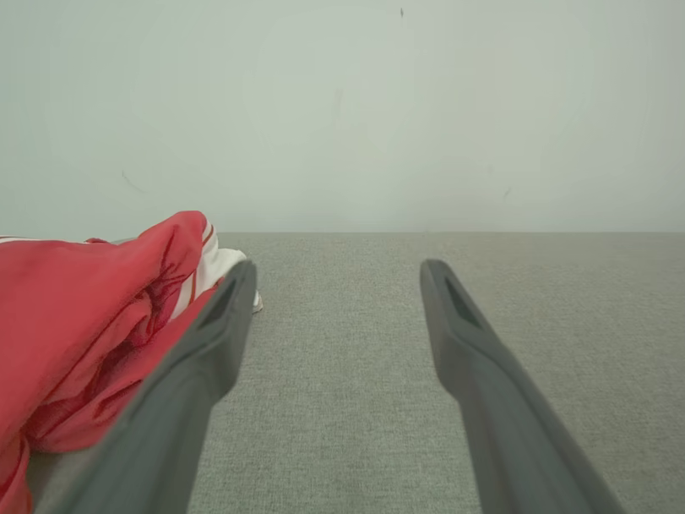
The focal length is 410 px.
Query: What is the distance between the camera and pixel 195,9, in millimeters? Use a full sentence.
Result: Seen from the camera, pixel 195,9 lies at a depth of 533 mm.
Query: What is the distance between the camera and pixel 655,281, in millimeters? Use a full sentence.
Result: Seen from the camera, pixel 655,281 lies at a depth of 387 mm.
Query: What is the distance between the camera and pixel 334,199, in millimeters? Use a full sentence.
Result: Seen from the camera, pixel 334,199 lies at a depth of 651 mm.
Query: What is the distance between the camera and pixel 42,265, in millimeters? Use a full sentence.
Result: Seen from the camera, pixel 42,265 lies at a depth of 243 mm.
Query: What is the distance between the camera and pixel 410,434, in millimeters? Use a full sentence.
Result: Seen from the camera, pixel 410,434 lies at a depth of 242 mm.
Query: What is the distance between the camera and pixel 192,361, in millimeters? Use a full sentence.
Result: Seen from the camera, pixel 192,361 lies at a depth of 77 mm.
